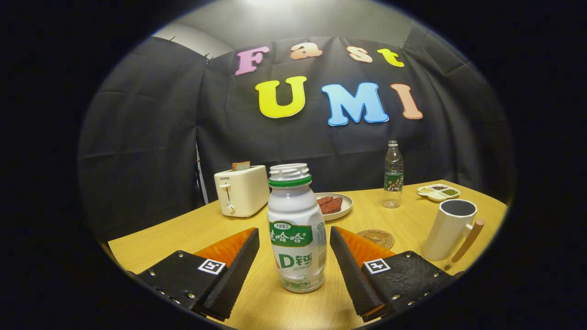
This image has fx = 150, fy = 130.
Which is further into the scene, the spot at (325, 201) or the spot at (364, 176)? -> The spot at (364, 176).
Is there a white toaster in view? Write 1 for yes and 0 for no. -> 1
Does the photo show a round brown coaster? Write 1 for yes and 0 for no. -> 1
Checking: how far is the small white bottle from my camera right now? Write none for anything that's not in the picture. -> 11.6 centimeters.
